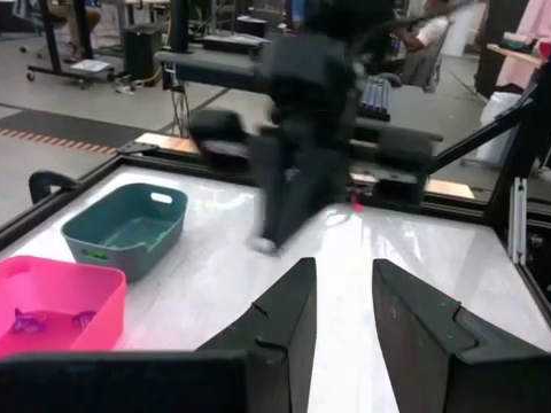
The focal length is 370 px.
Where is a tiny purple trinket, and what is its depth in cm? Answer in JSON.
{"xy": [29, 322], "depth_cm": 37.4}
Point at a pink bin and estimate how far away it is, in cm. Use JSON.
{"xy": [41, 304], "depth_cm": 39.3}
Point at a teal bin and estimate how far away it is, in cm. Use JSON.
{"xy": [123, 233], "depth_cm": 52.6}
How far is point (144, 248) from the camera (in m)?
0.436
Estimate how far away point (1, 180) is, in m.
2.151
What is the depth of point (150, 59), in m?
3.941
